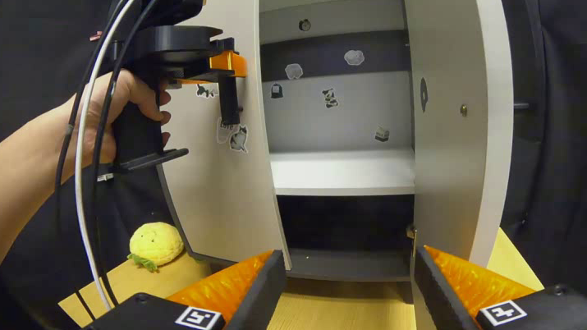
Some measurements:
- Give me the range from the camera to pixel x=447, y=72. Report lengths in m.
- 0.154 metres.
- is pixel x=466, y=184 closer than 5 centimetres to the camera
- No.
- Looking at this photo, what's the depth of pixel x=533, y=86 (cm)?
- 57.0 centimetres.
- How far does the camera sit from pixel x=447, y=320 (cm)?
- 7.7 centimetres.
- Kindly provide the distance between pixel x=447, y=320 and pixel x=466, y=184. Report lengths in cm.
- 9.5 centimetres.
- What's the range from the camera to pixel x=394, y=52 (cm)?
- 51.1 centimetres.
